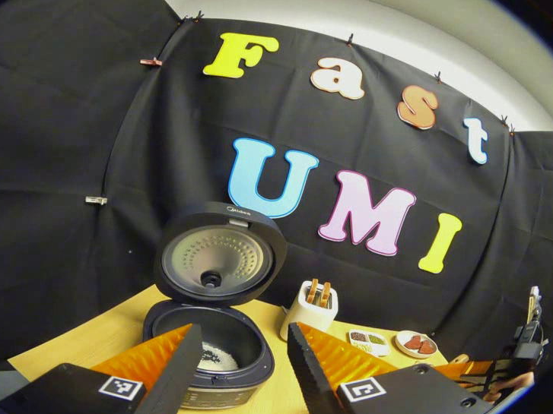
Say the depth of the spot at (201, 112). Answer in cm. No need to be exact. around 92 cm
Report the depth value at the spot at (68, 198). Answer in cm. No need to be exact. around 65 cm
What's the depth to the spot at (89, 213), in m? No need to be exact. around 0.77 m
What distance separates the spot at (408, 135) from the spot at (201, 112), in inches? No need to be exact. around 35 in
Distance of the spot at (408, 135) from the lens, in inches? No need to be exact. around 36 in
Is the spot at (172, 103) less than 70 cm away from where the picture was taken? no
